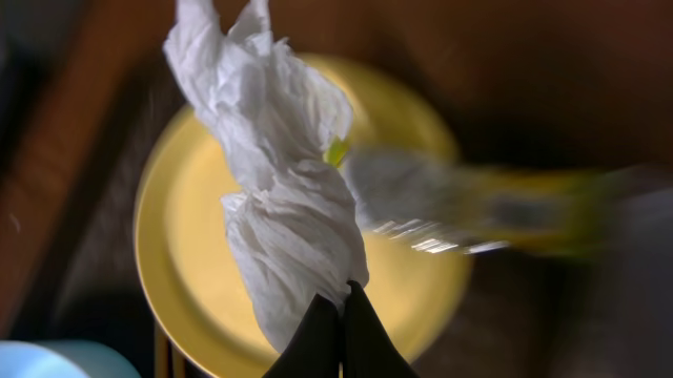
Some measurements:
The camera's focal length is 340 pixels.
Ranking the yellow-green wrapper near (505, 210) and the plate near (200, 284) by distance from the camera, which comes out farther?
The plate.
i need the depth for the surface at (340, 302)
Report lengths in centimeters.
Roughly 8.1 centimeters.
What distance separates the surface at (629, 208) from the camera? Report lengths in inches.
Roughly 7.9 inches.
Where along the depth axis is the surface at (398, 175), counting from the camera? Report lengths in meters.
Roughly 0.177 meters.
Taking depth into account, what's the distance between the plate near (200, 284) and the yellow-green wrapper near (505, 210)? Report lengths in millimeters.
Roughly 173 millimeters.
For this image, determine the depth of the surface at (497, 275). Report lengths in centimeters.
Roughly 20.2 centimeters.
